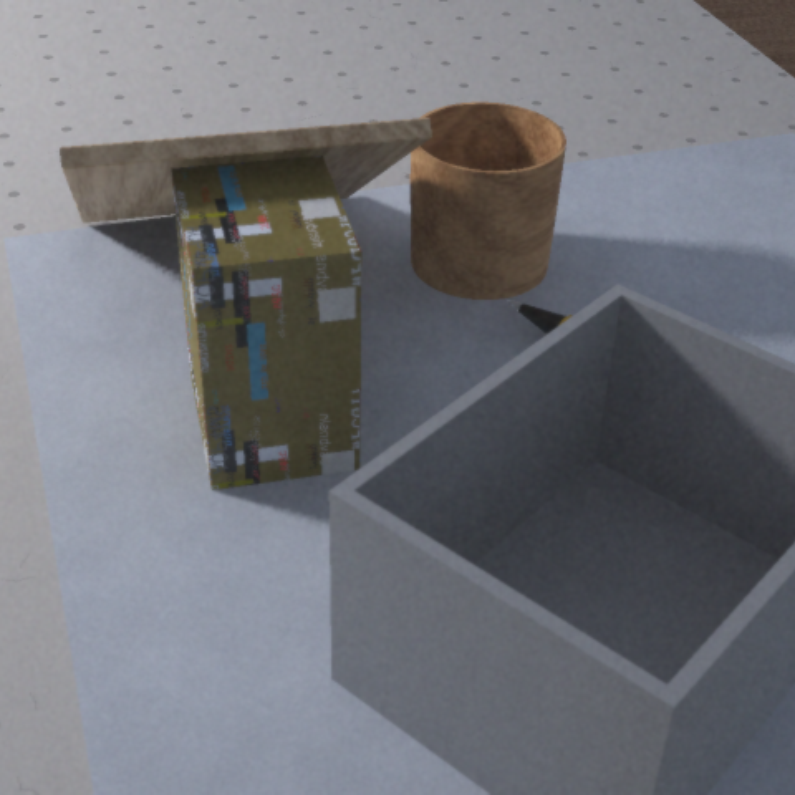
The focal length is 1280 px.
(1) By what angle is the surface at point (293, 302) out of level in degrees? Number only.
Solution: 90
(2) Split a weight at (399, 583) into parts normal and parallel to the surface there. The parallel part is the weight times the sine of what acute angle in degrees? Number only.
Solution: 90
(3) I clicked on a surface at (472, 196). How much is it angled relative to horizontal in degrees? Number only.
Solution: 89
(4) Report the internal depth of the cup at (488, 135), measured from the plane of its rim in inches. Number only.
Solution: 1.9
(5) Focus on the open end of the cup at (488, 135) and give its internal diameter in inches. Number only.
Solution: 2.0
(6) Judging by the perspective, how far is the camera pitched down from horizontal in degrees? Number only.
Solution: 38
